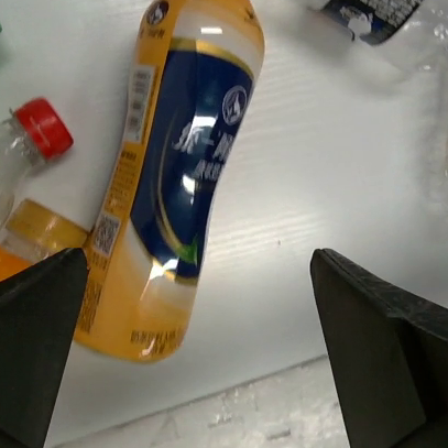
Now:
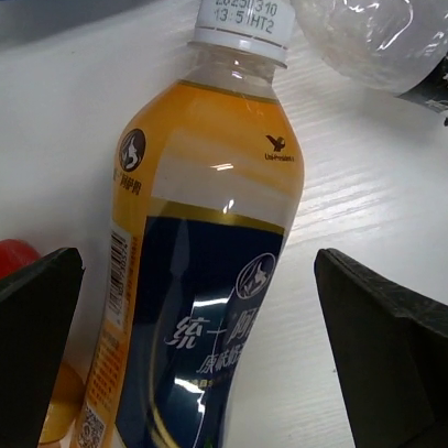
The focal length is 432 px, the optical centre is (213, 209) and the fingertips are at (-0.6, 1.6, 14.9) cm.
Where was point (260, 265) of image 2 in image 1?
[237, 97]
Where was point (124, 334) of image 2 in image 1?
[142, 144]
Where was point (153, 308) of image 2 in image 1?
[166, 119]
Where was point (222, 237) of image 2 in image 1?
[217, 68]
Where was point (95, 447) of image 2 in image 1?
[110, 241]
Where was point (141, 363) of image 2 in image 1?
[154, 163]
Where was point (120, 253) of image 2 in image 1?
[143, 84]
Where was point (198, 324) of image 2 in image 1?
[196, 132]
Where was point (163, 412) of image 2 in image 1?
[166, 204]
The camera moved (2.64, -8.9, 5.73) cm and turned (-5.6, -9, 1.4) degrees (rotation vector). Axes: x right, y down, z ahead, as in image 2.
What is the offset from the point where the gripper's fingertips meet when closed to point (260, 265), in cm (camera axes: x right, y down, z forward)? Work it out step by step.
Same point in image 1: (237, 97)
Lens distortion: small
Without the rotation = (237, 97) rotated by (5.6, 9, -1.4) degrees = (305, 46)
Parallax in y = 46 - 265 = -219 px
Pixels from centre = 46 - 209 = -163 px
Depth = (focal length * move down - pixels from centre * move ahead) / parallax = (432 * (-8.9) - (-163) * 5.73) / (-219) = (-3844.8 - (-933.99)) / (-219) = -2910.81 / (-219) = 13.3 cm
Right of the camera = (x - centre x) * depth / focal length = (260 - 213) * 13.3 / 432 = 1.4 cm
Down from the camera = (y - centre y) * depth / focal length = (265 - 209) * 13.3 / 432 = 1.7 cm
From the fingertips = (right, down, depth) - fingertips = (1.4, 1.7, 13.3) - (-0.6, 1.6, 14.9) = (2.0, 0.1, -1.6) cm
If I closed now, would that point be between the fingertips? maybe
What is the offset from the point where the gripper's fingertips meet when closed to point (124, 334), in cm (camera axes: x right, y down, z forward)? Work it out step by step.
Same point in image 1: (142, 144)
Lens distortion: small
Without the rotation = (142, 144) rotated by (5.6, 9, -1.4) degrees = (208, 102)
Parallax in y = 102 - 334 = -232 px
Pixels from centre = 102 - 209 = -107 px
Depth = (focal length * move down - pixels from centre * move ahead) / parallax = (432 * (-8.9) - (-107) * 5.73) / (-232) = (-3844.8 - (-613.11)) / (-232) = -3231.69 / (-232) = 13.9 cm
Right of the camera = (x - centre x) * depth / focal length = (124 - 213) * 13.9 / 432 = -2.9 cm
Down from the camera = (y - centre y) * depth / focal length = (334 - 209) * 13.9 / 432 = 4.0 cm
From the fingertips = (right, down, depth) - fingertips = (-2.9, 4.0, 13.9) - (-0.6, 1.6, 14.9) = (-2.3, 2.4, -1.0) cm
If I closed now, would that point be between the fingertips? maybe
